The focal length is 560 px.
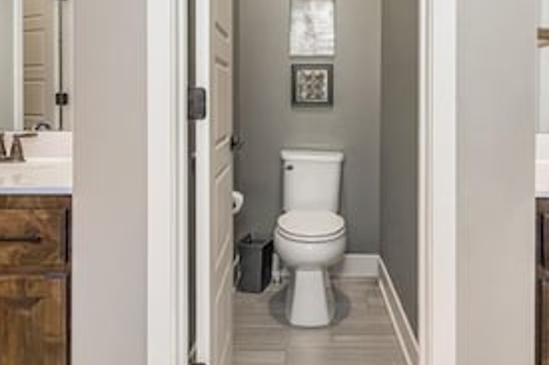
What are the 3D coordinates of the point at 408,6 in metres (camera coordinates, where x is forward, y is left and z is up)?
(2.28, -0.58, 0.76)

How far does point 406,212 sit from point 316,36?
128cm

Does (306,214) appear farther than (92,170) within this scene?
Yes

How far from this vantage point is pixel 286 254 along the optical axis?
2.68m

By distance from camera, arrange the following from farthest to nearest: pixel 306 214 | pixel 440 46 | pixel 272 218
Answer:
pixel 272 218
pixel 306 214
pixel 440 46

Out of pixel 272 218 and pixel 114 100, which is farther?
pixel 272 218

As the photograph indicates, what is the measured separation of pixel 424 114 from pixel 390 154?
59.8 inches

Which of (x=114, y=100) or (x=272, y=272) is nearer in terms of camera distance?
(x=114, y=100)

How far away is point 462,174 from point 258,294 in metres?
1.98

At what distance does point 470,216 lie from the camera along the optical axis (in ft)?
4.62

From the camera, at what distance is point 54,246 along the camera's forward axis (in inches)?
59.9

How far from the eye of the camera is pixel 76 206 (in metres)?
1.48

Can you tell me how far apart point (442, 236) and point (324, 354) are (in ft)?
4.23

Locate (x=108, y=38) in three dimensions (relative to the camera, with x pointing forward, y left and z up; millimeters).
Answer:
(1397, 414, 368)

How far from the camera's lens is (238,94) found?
3315mm

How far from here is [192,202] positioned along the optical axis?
5.27 ft

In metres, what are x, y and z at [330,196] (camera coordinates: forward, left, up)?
(3.18, -0.33, -0.06)

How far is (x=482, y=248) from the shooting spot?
1.42 m

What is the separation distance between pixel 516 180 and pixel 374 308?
1731 millimetres

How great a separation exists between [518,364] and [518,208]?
392mm

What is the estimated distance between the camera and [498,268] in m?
1.43

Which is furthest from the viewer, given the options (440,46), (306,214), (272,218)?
(272,218)

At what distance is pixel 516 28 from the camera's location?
4.32ft
